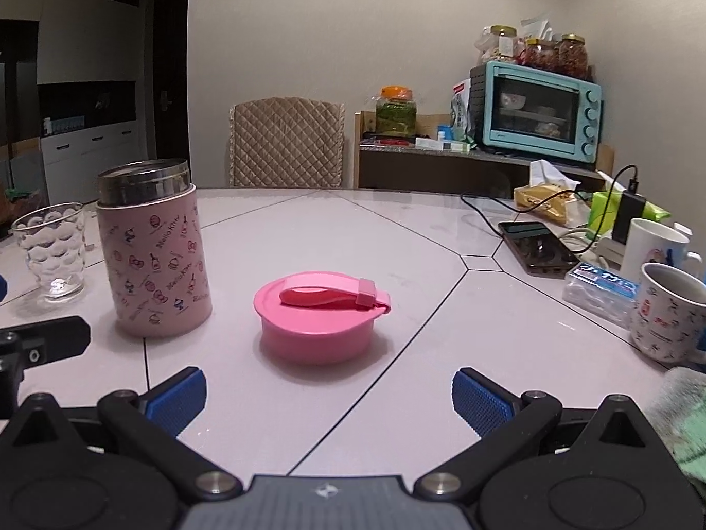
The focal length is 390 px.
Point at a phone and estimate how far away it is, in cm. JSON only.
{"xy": [538, 248], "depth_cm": 42.8}
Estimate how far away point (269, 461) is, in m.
0.183
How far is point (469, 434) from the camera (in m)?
0.197
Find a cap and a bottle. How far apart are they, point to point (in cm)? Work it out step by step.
Cap: at (322, 323), depth ≈ 24.3 cm
Bottle: at (155, 253), depth ≈ 25.2 cm
Offset across the image ≈ 12.7 cm
Depth offset = 25.2 − 24.3 = 0.9 cm
Distance = √(offset across the image² + depth offset²) = √(12.7² + 0.9²) = 12.7 cm
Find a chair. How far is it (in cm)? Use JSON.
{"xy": [286, 142], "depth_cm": 130.7}
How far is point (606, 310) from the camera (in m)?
0.298
